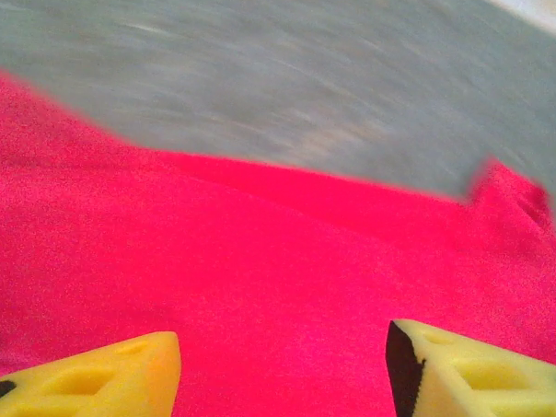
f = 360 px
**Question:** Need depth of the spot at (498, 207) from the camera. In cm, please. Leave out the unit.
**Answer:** 37.6

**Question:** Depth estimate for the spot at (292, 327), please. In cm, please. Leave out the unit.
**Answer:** 27.0

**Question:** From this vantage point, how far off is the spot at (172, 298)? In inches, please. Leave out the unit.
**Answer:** 9.6

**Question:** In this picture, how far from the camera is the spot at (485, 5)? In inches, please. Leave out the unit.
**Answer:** 18.9

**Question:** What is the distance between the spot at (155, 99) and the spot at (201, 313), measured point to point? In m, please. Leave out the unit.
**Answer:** 0.165

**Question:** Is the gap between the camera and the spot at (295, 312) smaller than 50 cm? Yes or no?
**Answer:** Yes

